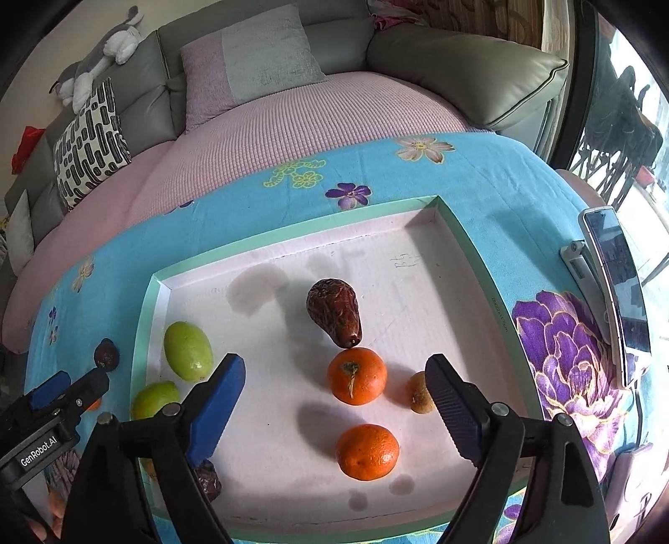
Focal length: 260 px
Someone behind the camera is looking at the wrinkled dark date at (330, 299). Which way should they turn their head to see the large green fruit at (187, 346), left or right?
Left
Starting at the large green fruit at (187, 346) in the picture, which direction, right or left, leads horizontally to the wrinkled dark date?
Right
